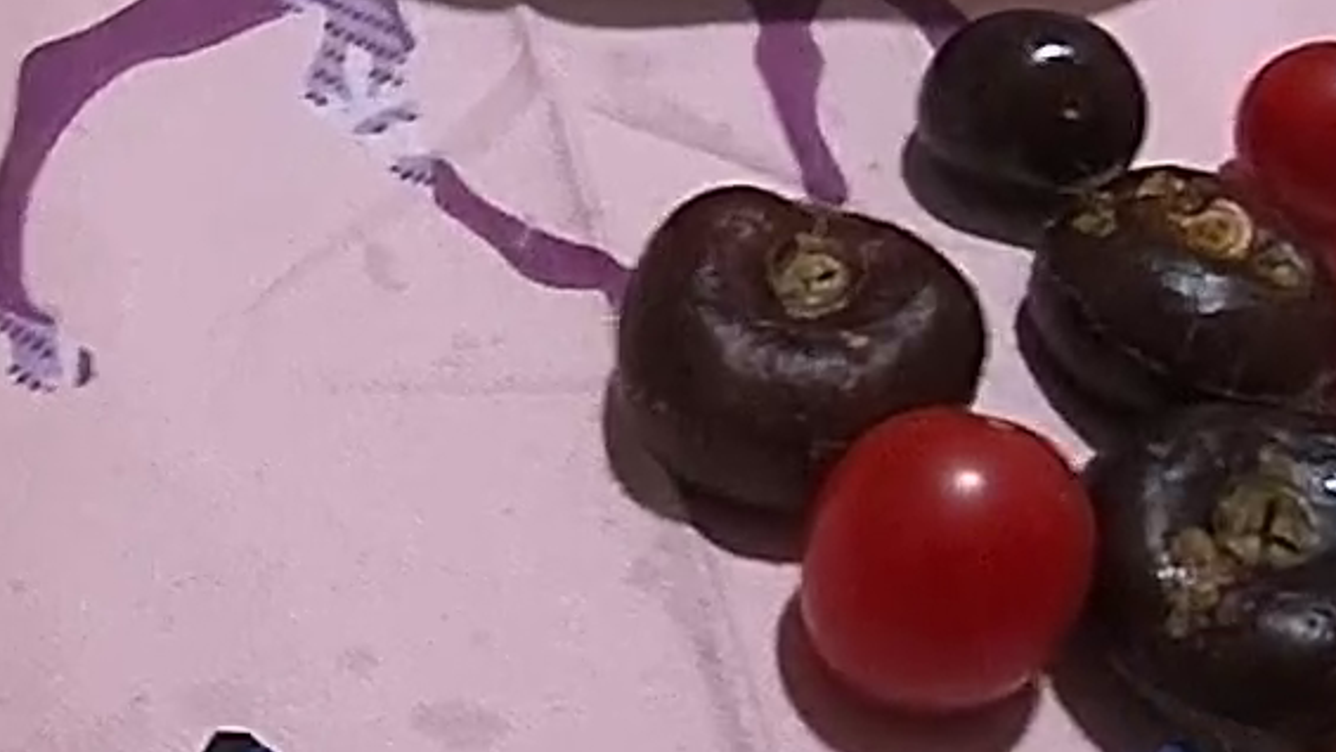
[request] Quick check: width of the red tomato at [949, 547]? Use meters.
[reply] 0.028 m
